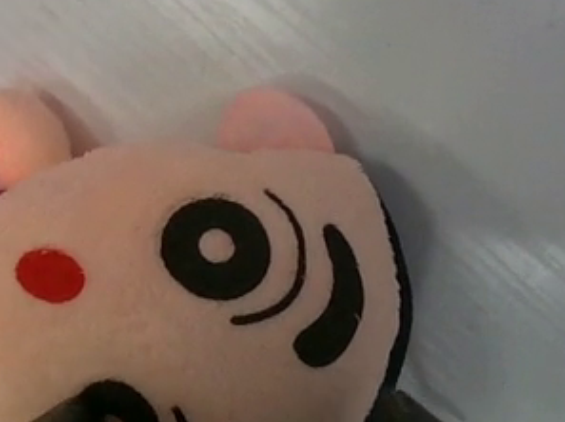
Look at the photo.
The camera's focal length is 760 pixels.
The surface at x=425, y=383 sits 0.212 m from the camera.
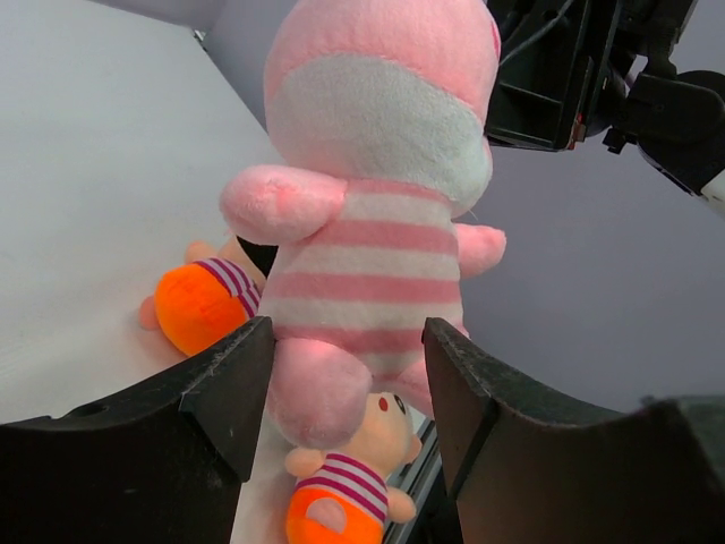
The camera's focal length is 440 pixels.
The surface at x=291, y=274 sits 0.149 m from the camera.
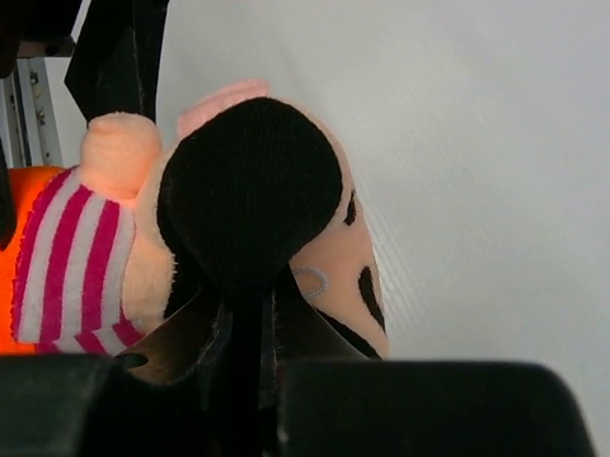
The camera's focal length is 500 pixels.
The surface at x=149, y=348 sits 0.081 m from the camera.
